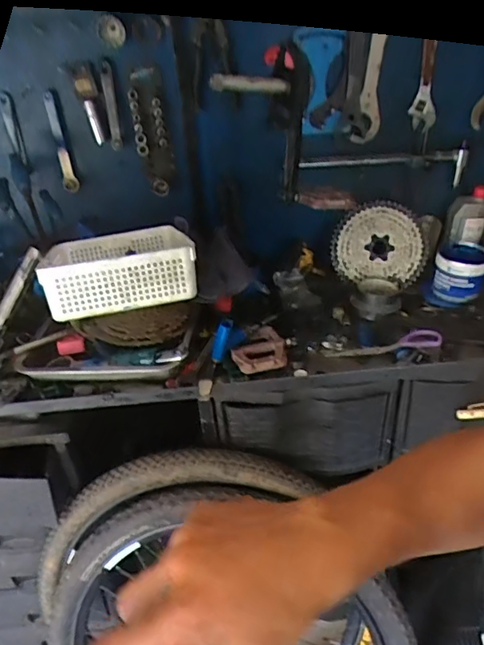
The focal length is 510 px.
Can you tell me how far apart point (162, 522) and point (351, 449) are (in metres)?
0.390

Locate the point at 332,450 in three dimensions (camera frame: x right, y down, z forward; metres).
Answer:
(0.178, 0.252, 1.003)

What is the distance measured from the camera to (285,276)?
1126mm

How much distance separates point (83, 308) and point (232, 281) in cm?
30.5

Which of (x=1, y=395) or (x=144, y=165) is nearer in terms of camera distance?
(x=1, y=395)

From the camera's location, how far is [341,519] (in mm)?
314

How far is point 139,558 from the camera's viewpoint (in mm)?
987

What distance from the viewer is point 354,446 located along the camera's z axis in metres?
1.005

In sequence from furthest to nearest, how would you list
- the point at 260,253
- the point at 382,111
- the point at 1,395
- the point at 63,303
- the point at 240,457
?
the point at 260,253, the point at 382,111, the point at 240,457, the point at 1,395, the point at 63,303

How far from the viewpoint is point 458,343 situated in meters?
0.942

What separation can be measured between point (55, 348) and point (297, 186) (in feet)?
1.669

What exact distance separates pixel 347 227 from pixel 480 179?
0.324 meters

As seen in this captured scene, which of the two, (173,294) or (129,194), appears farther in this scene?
(129,194)

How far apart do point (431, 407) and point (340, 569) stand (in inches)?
28.88

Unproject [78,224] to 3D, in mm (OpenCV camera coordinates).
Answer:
(-367, -220, 1140)

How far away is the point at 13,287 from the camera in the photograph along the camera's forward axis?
86.9 cm

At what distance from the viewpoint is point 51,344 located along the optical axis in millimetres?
899

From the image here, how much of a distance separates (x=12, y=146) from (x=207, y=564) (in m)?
1.001

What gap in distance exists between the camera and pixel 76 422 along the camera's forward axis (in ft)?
3.550

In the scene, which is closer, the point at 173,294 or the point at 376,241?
the point at 173,294

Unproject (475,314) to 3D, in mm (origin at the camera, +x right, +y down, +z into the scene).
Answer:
(466, -16, 1014)

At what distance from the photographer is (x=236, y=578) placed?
0.272 meters

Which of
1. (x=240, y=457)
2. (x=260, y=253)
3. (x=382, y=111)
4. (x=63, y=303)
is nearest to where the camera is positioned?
(x=63, y=303)
